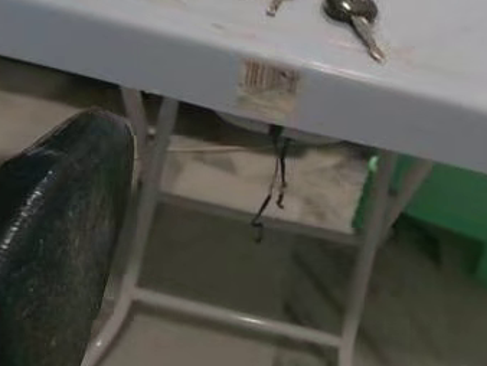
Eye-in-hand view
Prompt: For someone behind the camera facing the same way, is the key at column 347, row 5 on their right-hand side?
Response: yes

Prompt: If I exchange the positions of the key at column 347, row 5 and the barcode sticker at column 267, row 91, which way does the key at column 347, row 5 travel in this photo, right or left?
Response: left

